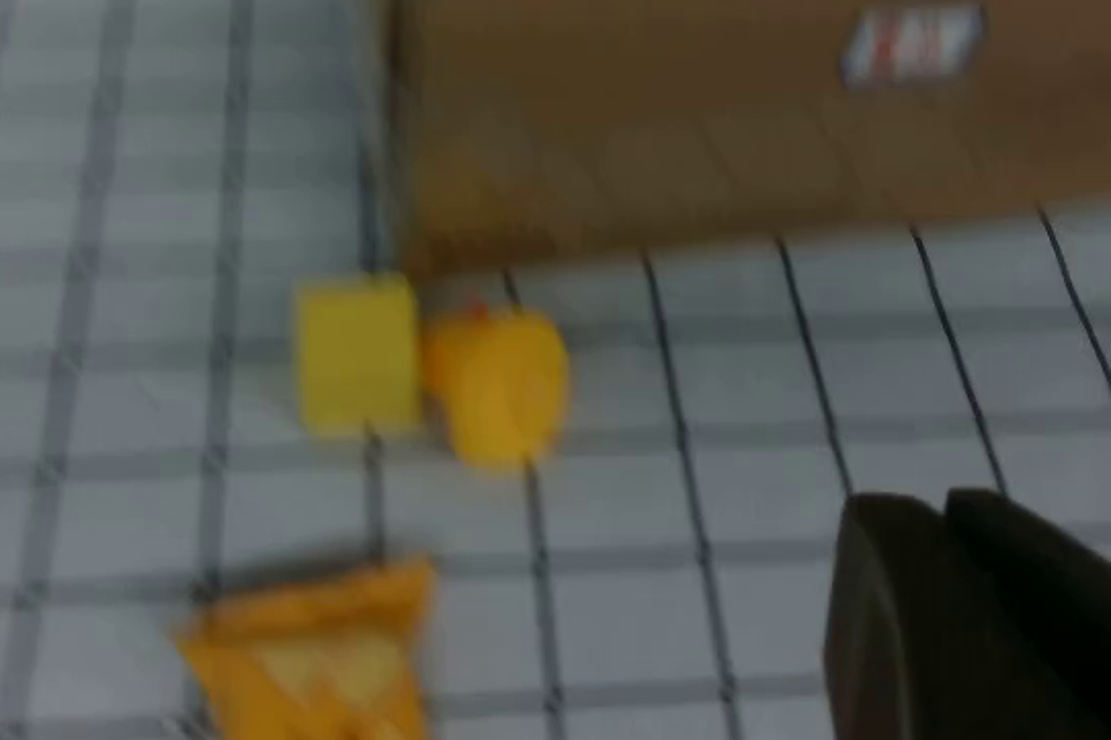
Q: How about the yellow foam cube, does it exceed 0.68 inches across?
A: Yes
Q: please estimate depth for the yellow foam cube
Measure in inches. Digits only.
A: 14.7
